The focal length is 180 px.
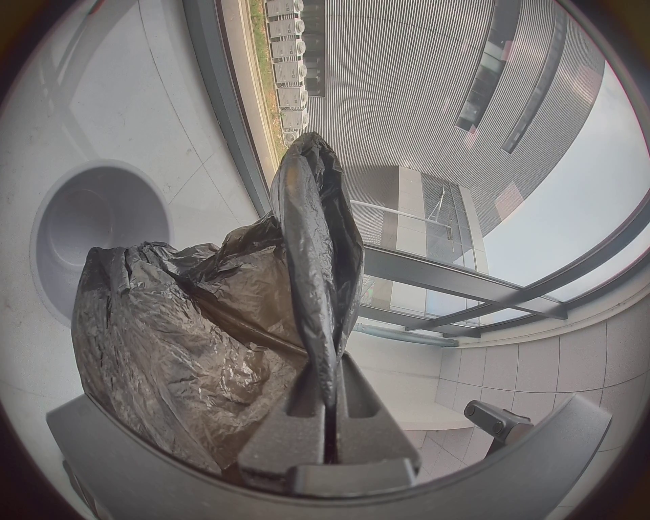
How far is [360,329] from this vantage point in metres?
2.66

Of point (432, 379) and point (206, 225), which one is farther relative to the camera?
point (432, 379)

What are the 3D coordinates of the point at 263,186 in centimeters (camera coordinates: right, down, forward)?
(-28.8, -35.6, 77.8)

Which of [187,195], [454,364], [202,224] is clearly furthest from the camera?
[454,364]

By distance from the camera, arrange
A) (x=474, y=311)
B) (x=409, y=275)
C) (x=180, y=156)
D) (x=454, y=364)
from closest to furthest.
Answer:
(x=180, y=156)
(x=409, y=275)
(x=474, y=311)
(x=454, y=364)

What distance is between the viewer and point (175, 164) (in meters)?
0.36

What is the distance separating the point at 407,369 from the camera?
2.46 m

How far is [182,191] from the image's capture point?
0.42 m

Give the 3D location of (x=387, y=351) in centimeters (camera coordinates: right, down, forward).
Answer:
(104.3, 148.6, 259.6)

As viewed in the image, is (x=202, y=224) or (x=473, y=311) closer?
(x=202, y=224)

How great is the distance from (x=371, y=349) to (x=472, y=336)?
156.5 centimetres

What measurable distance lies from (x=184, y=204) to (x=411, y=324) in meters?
2.80

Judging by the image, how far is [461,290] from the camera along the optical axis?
0.94 metres

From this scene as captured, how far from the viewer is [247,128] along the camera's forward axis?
0.52 metres

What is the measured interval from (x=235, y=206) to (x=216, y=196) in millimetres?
131

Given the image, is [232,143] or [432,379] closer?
[232,143]

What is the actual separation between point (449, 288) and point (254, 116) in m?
1.32

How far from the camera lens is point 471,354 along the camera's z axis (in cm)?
190.3

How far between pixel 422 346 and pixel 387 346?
0.65 metres

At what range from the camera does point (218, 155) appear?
1.677ft

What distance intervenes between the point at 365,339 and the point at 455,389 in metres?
1.70

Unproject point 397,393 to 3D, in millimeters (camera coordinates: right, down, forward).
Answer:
(1195, 2165, 2314)

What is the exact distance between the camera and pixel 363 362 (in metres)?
2.54
